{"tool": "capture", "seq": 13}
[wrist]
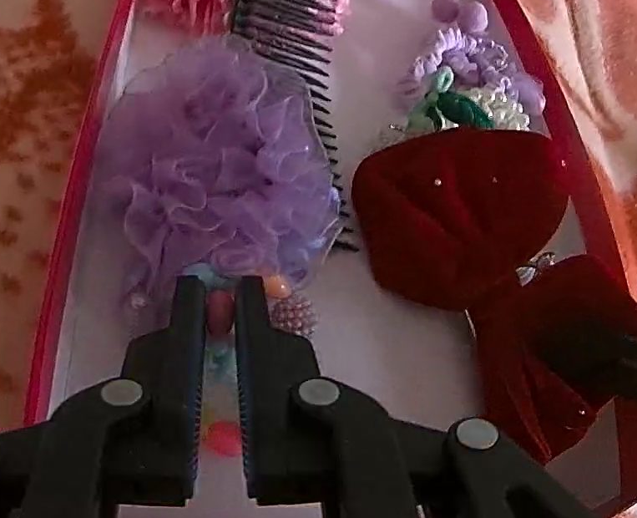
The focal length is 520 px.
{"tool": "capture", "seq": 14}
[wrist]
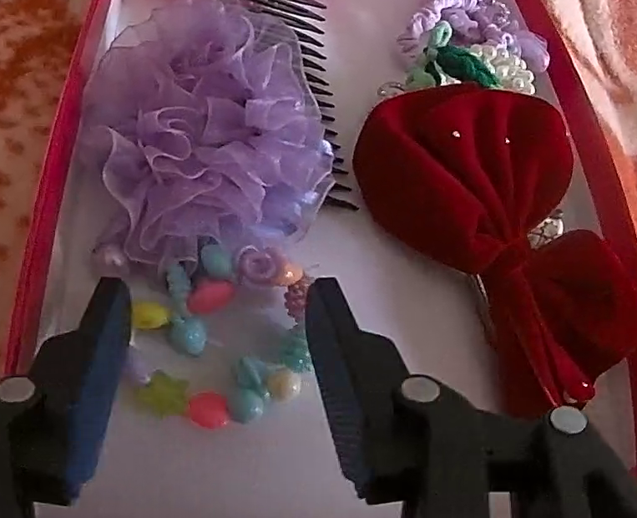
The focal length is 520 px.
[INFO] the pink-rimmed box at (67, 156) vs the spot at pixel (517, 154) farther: The spot at pixel (517, 154)
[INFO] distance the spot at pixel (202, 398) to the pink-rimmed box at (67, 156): 7.4cm
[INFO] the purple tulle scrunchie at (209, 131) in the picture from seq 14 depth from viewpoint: 12.5cm
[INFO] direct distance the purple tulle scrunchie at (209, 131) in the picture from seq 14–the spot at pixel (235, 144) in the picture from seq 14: 0.8cm
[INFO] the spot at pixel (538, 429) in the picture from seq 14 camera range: 8.1cm
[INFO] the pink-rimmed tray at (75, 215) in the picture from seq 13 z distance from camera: 12.7cm
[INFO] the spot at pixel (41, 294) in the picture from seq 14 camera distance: 11.3cm
